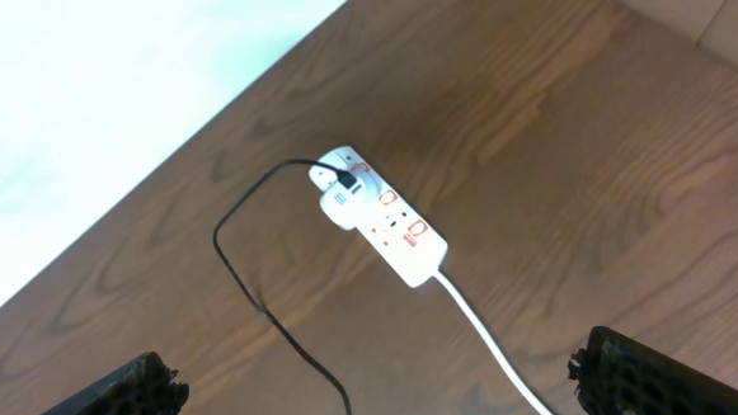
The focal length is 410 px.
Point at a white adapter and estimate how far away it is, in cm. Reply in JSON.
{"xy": [367, 207], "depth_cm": 49.0}
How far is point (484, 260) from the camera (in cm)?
47.3
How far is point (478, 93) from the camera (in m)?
0.542
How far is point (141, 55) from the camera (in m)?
0.521
